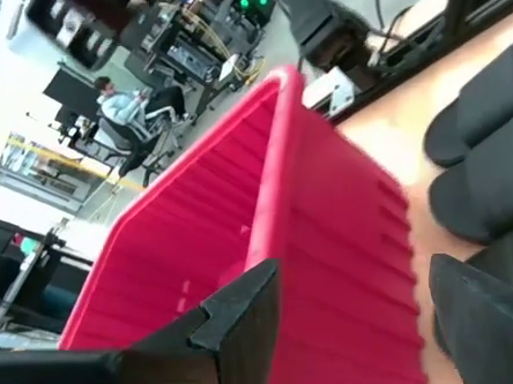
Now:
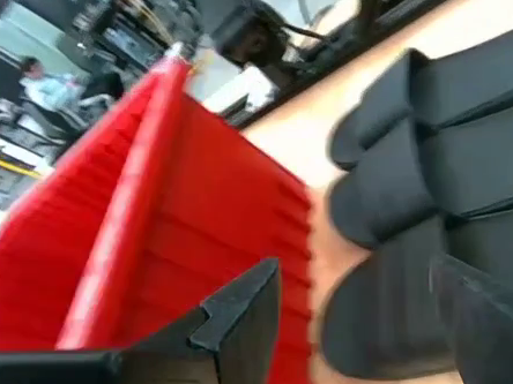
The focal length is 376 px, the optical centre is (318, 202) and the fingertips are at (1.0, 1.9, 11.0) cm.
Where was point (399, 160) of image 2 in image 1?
out of view
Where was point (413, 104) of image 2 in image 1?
out of view
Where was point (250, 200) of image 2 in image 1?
[358, 197]
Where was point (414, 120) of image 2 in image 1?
out of view
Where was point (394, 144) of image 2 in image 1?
[510, 137]
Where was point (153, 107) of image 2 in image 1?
[278, 111]
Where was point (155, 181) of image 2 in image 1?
[289, 179]
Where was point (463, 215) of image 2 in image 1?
out of view
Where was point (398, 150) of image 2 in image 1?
out of view
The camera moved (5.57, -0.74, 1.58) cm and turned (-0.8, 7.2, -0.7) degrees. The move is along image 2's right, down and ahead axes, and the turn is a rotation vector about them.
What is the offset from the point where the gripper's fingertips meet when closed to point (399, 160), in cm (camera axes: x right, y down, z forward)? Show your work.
In image 1: out of view, so can't triangulate
Depth by eye ~ 29.6 cm
Right of the camera = (x - centre x) * depth / focal length = (399 - 318) * 29.6 / 376 = 6.4 cm
Down from the camera = (y - centre y) * depth / focal length = (160 - 202) * 29.6 / 376 = -3.3 cm
Offset = (right, down, depth) - fingertips = (6.4, -3.3, 29.6) - (1.0, 1.9, 11.0) = (5.4, -5.2, 18.6) cm
Would the fingertips close on that exact spot? no
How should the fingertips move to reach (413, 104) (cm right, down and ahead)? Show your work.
In image 1: out of view, so can't triangulate
Depth by eye ~ 33.4 cm
Right of the camera = (x - centre x) * depth / focal length = (413 - 318) * 33.4 / 376 = 8.4 cm
Down from the camera = (y - centre y) * depth / focal length = (104 - 202) * 33.4 / 376 = -8.7 cm
Offset = (right, down, depth) - fingertips = (8.4, -8.7, 33.4) - (1.0, 1.9, 11.0) = (7.4, -10.6, 22.4) cm
Would the fingertips close on that exact spot? no
